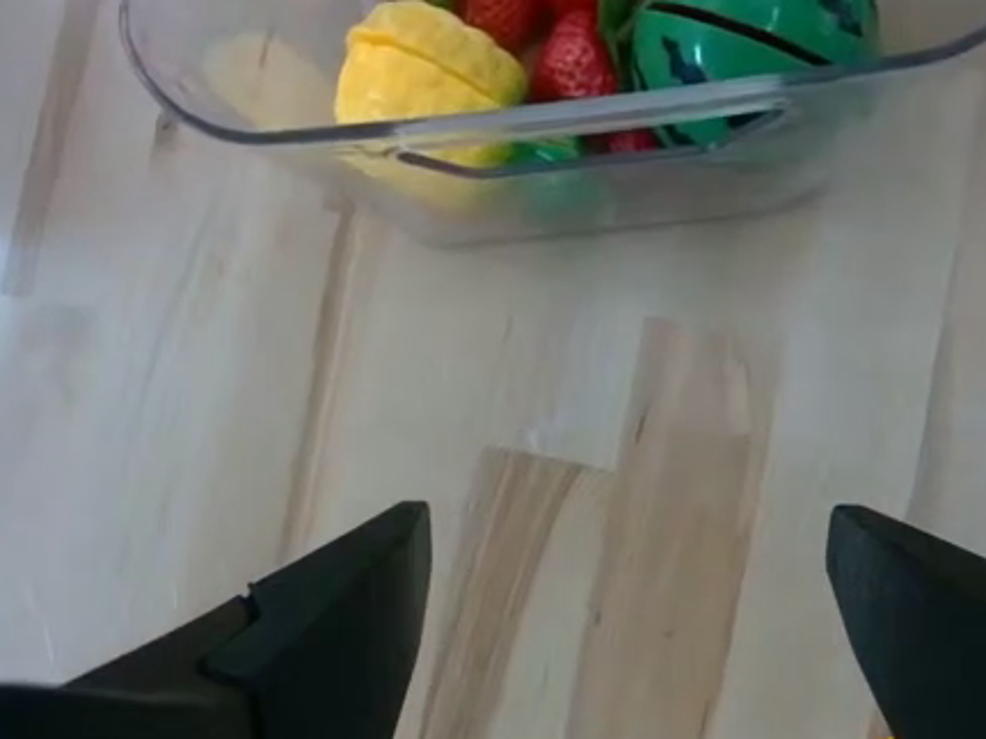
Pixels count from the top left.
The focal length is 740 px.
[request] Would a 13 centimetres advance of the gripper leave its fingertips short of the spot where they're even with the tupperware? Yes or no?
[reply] Yes.
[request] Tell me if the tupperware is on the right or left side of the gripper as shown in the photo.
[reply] Left.
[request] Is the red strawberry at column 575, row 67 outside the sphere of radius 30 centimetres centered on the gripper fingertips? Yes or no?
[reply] No.
